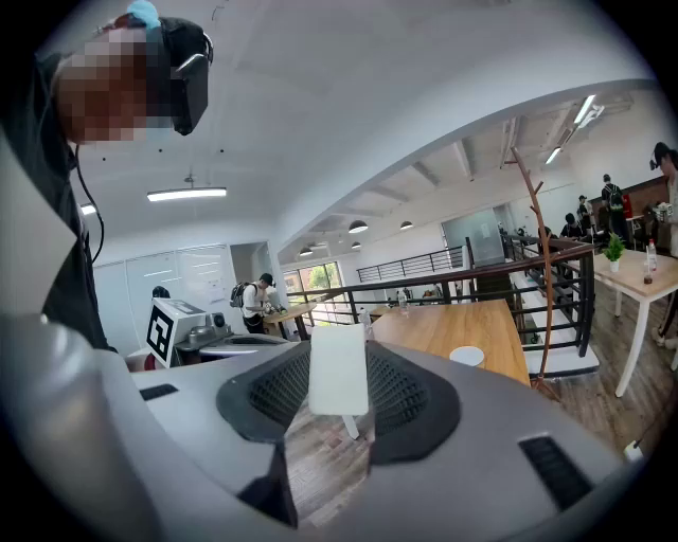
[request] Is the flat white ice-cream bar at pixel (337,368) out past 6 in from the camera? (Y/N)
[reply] N
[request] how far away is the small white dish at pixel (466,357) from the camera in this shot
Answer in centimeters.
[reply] I'd estimate 53.7 cm.
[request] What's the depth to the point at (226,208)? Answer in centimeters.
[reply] Approximately 294.3 cm.
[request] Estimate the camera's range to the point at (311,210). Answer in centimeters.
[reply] 246.1 cm or so.
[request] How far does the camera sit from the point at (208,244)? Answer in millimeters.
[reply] Depth: 2651 mm.
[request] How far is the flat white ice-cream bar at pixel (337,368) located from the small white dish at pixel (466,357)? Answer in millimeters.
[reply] Close to 784 mm.
